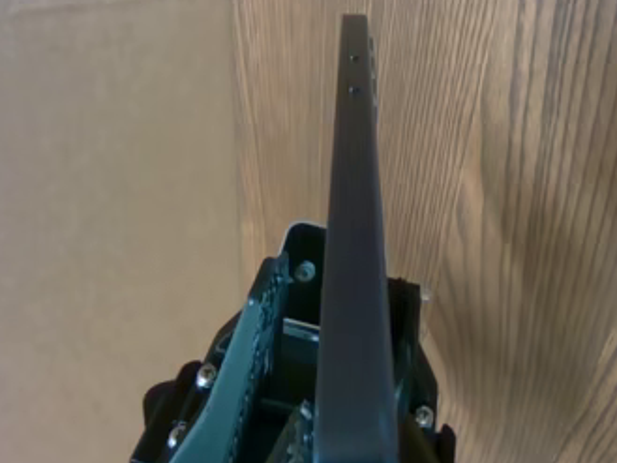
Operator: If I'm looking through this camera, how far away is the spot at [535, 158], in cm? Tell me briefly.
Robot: The camera is 32 cm from the spot at [535, 158].
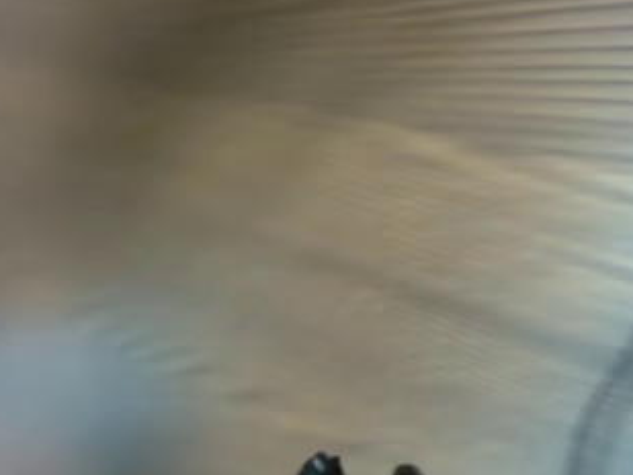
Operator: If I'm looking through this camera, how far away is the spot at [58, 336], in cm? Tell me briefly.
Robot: The camera is 50 cm from the spot at [58, 336].
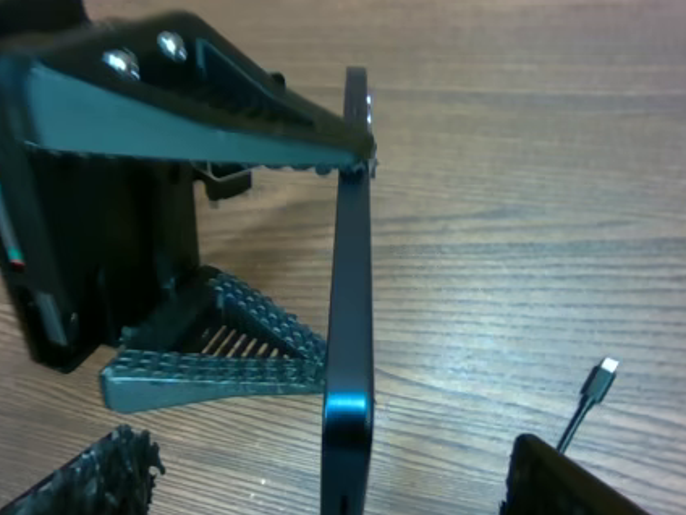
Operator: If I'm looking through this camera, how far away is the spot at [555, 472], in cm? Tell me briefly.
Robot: The camera is 8 cm from the spot at [555, 472].
